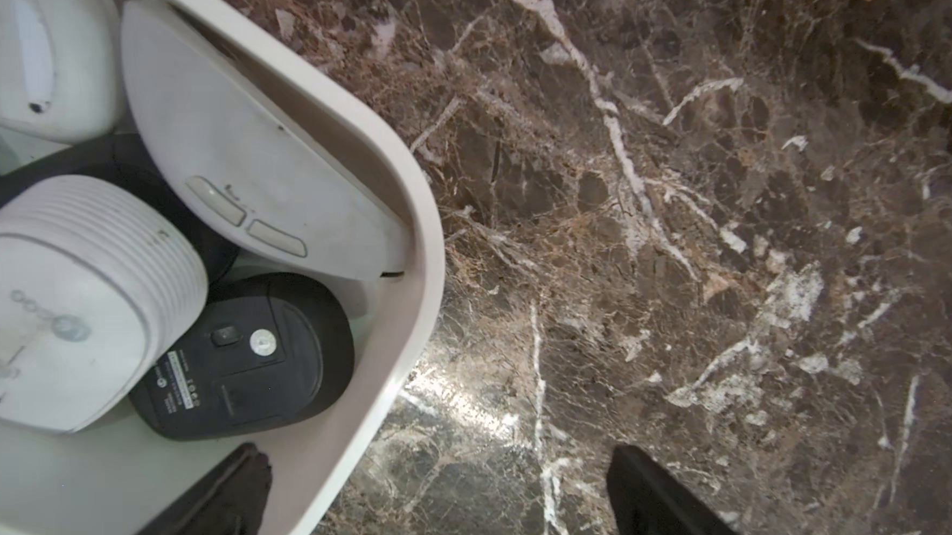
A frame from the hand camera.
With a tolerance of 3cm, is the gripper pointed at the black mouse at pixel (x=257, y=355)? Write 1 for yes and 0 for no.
0

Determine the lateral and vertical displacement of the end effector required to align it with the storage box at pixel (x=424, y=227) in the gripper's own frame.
0.4cm to the left, then 4.9cm up.

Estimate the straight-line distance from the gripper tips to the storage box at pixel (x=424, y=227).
Approx. 5.9cm.

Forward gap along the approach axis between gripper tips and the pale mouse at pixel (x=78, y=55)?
Approx. 6.5cm.

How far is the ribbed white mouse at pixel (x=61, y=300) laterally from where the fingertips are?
10.6cm to the left.

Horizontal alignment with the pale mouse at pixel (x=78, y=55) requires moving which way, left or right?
Left.

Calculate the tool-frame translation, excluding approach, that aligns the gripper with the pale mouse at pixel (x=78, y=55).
11.2cm to the left, then 9.0cm up.

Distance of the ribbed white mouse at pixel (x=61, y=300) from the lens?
Approx. 10.1cm.

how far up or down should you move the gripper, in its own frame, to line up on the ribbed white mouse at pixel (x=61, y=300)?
3.3cm up.

